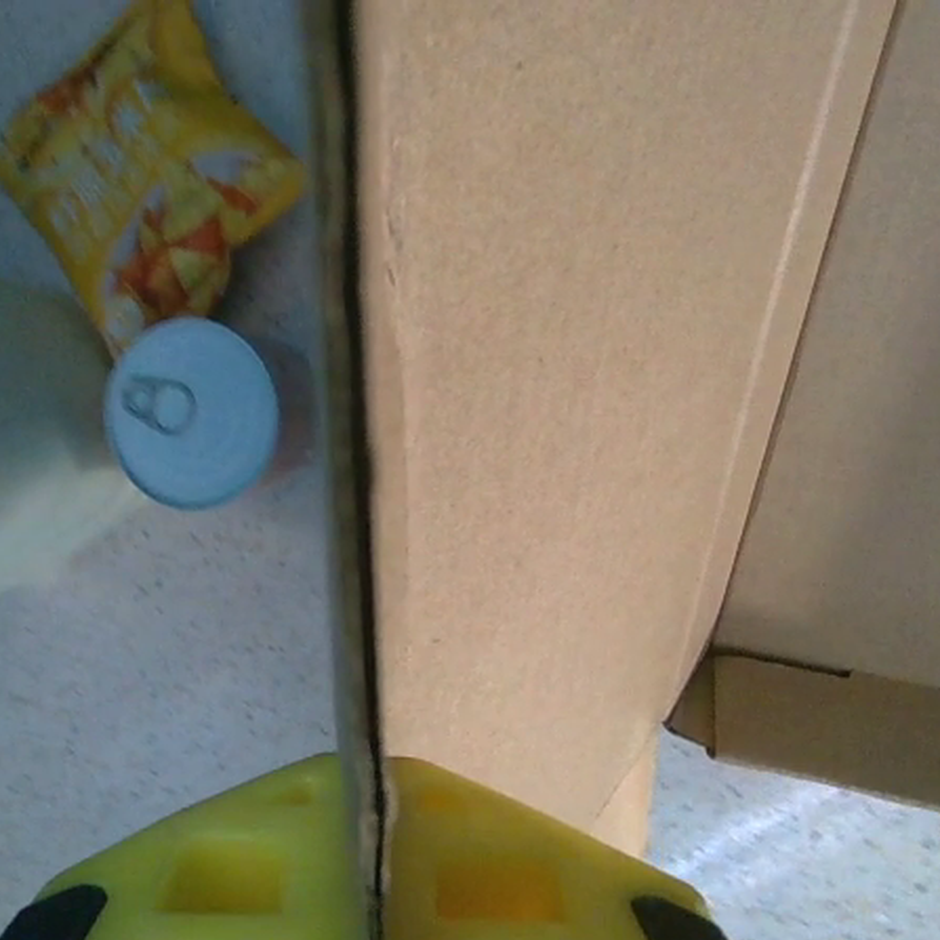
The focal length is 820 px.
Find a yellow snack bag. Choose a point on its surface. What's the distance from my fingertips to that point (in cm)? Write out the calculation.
Where the fingertips would meet: pixel (368, 804), depth ~ 9.3 cm
Yellow snack bag: pixel (135, 167), depth ~ 34.9 cm
Ahead = object depth - fingertip depth = 34.9 - 9.3 = 25.6 cm
Right of the fingertips ~ -9.6 cm
Down from the fingertips ~ -17.8 cm
Distance = sqrt(ahead**2 + right**2 + down**2) = sqrt(25.6**2 + (-9.6)**2 + (-17.8)**2) = 32.6 cm
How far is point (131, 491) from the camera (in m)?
0.373
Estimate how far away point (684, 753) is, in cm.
33.3
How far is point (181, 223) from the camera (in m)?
0.346
